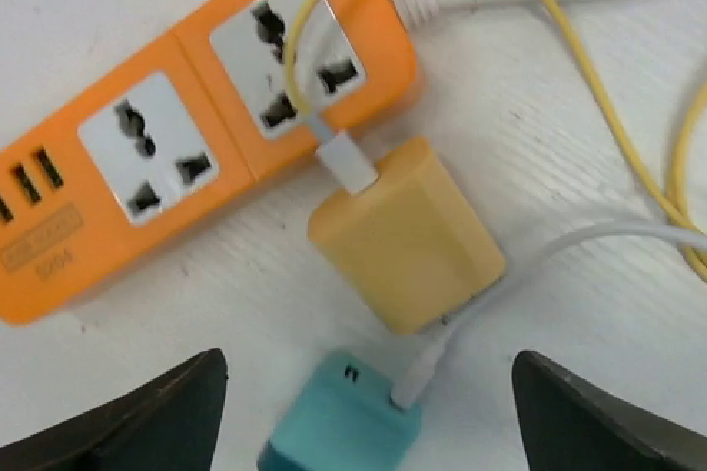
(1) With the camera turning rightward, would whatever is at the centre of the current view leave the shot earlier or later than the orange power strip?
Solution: later
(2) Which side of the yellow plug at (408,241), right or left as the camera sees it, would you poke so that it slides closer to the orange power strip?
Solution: right
